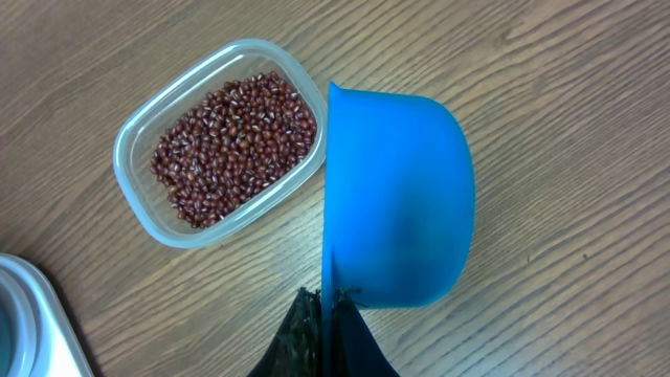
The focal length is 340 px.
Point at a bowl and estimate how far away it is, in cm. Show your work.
Pixel: (249, 57)
Opposite edges: (133, 210), (310, 79)
Size in the image = sqrt((310 - 133)^2 + (210 - 79)^2) = 220 px
Physical size: about 16.1 cm
Depth = focal length * physical size / size in the image = 340 * 16.1 / 220 = 24.9 cm
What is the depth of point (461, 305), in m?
0.283
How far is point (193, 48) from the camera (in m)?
0.335
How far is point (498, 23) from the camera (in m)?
0.297
